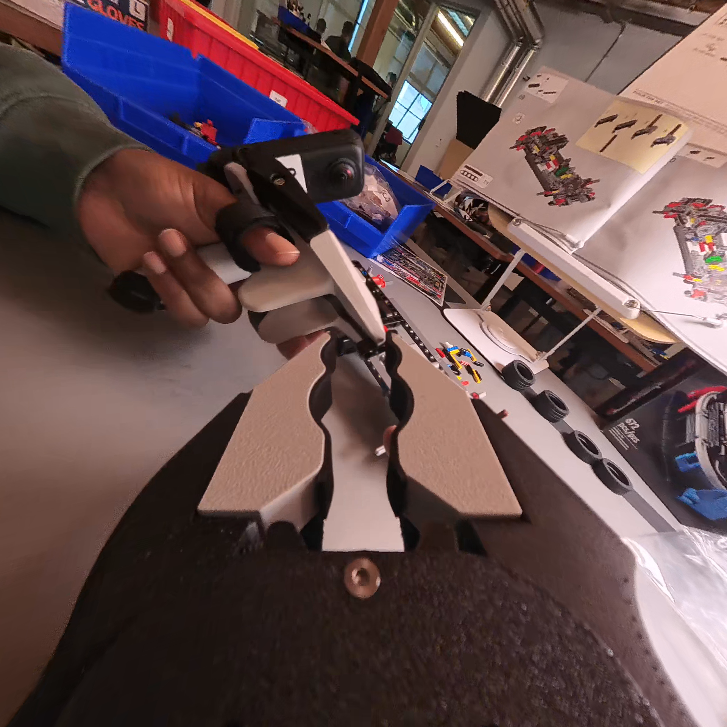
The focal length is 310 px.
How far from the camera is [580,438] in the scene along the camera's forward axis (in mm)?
403

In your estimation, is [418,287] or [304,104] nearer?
[418,287]

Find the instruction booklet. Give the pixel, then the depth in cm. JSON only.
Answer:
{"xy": [551, 165], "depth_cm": 44.7}

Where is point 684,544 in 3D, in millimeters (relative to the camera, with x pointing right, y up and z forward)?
(324, -183, 309)

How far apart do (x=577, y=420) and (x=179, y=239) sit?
1.815ft

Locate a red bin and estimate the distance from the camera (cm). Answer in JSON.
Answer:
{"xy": [251, 67], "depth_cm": 63.2}

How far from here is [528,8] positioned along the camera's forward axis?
135.84 inches

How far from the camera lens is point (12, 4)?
0.426 metres

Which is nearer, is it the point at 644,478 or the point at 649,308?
the point at 649,308

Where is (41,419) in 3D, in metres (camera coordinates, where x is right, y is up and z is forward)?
(-0.155, -0.027, 0.147)

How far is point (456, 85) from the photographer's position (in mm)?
4249

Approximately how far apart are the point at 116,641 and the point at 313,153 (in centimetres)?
25.7

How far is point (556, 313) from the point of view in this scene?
1.635 m

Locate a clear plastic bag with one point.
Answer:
(688, 590)

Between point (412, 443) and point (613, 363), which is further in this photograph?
point (613, 363)

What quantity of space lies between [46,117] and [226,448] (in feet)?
0.752

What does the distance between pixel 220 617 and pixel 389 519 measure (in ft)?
0.561

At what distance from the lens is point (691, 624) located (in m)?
0.246

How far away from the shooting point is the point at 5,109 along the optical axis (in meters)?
0.163

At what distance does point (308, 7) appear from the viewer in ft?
15.817
